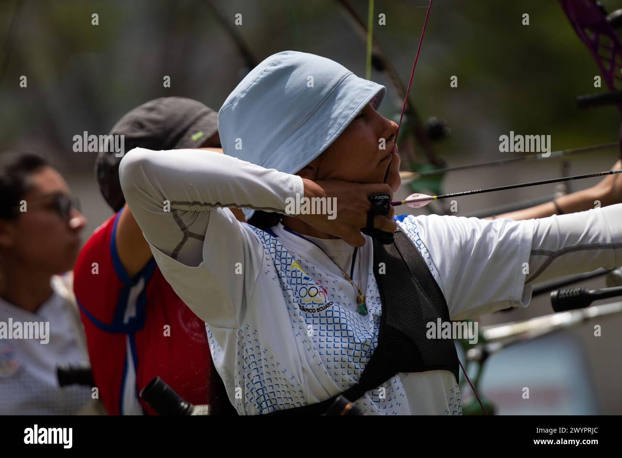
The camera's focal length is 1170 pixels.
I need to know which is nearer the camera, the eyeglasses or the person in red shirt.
the person in red shirt
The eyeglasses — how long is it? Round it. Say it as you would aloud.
fifteen centimetres
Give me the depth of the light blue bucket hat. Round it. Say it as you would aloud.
one hundred seventy centimetres
